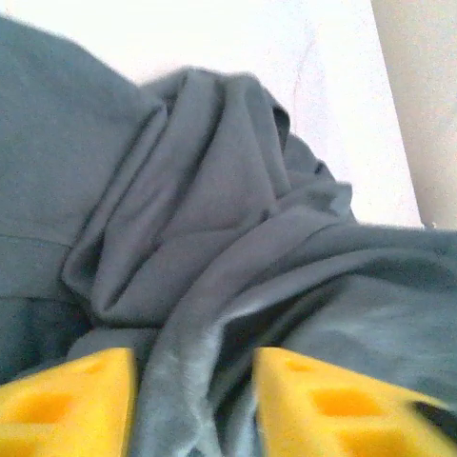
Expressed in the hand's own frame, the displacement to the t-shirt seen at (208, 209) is 1 cm right, 0 cm up and 9 cm forward.
